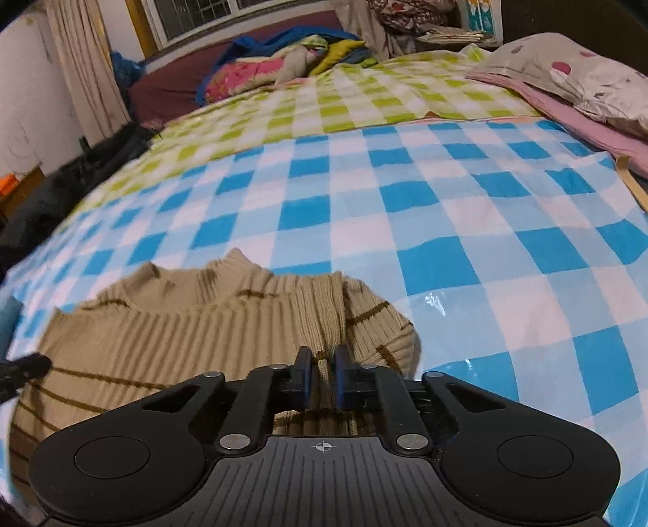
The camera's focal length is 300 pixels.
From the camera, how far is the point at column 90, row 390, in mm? 160 mm
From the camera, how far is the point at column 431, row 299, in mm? 201 mm
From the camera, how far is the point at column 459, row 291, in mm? 199 mm
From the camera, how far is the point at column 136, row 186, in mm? 541 mm
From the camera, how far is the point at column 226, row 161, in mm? 478 mm
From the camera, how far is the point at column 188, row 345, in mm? 176 mm
